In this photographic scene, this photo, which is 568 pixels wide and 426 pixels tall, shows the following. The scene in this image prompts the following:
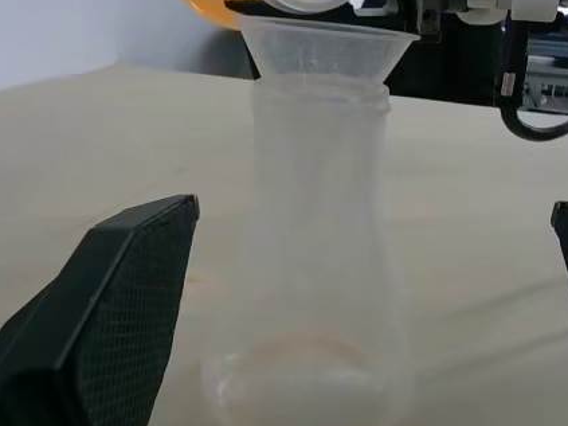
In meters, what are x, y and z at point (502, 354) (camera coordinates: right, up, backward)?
(0.101, -0.065, -0.239)

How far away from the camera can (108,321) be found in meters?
0.067

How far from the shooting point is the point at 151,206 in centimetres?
9.8

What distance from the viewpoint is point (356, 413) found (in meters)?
0.210

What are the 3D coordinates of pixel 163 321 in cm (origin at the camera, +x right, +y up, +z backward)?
(-1.8, -1.7, -8.5)

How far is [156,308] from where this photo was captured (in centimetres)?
8.2

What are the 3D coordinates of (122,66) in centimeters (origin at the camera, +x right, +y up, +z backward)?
(-25.6, 23.6, -86.3)

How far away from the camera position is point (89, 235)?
7.9cm

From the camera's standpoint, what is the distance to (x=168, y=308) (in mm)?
88

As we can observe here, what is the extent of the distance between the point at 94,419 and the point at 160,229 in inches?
1.16

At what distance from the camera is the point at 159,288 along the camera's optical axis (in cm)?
8.3

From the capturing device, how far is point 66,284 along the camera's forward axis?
0.227 feet

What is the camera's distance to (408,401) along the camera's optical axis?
0.215 meters
